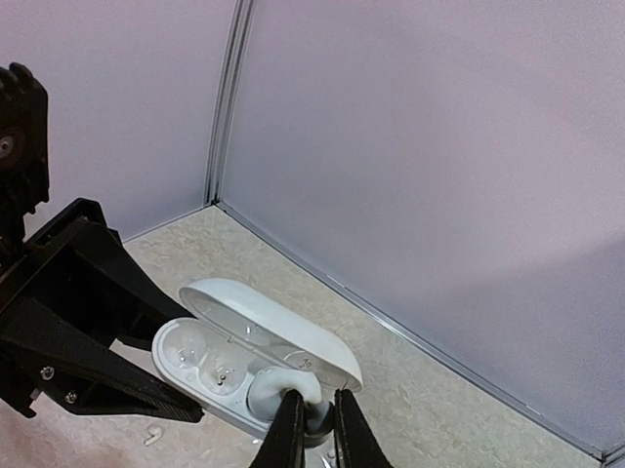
I want to know how far the case @ (210,361) is from the camera. Answer in m. Format: JSON
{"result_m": 0.095}
What's the camera's distance to the white earbud @ (283,386) in m? Format: JSON
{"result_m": 0.089}
What's the z-distance of the spot at pixel (519,387) from the camera in m? Format: JSON
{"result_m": 0.536}
What's the camera's distance to the spot at pixel (137,323) in m? Format: JSON
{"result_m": 0.141}
